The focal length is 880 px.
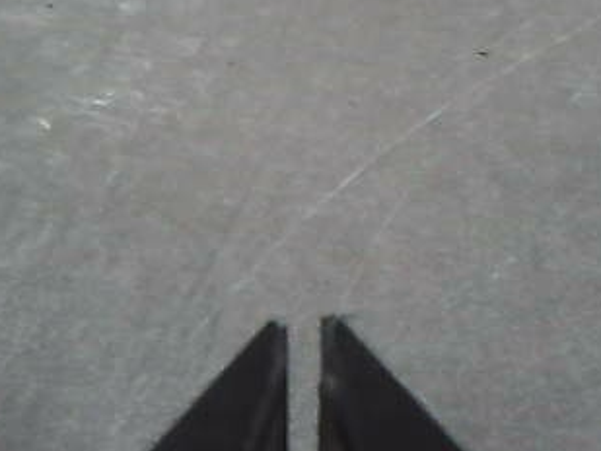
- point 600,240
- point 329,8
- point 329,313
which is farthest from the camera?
point 329,8

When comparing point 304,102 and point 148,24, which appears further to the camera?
point 148,24

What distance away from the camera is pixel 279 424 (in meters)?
0.10

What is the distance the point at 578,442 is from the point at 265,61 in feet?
0.77

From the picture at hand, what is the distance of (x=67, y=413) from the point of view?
0.848 ft

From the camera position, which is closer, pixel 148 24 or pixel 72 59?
pixel 72 59

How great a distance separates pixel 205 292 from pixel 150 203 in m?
0.05

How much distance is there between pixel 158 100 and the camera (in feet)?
1.28

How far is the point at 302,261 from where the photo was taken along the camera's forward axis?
31.5cm

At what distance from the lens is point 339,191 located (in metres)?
0.35

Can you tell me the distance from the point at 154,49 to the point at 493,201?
0.18 metres

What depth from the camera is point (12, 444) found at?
24.9 cm

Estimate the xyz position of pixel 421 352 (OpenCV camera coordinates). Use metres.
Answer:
(0.039, 0.040, 0.287)

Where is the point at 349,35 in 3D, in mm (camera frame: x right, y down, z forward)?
(25, -99, 452)

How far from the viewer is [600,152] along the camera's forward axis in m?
0.39

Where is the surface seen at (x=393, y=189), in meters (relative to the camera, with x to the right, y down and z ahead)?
(0.038, -0.014, 0.353)

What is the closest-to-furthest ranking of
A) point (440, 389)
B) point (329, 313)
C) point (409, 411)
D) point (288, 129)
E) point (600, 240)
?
1. point (409, 411)
2. point (440, 389)
3. point (329, 313)
4. point (600, 240)
5. point (288, 129)

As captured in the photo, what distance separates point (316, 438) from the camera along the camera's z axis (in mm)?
258

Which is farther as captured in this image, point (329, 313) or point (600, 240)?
point (600, 240)

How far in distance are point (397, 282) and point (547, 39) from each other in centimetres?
22.1

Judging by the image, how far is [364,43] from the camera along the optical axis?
17.61 inches

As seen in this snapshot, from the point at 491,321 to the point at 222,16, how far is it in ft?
0.78

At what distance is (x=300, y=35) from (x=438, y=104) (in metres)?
0.09
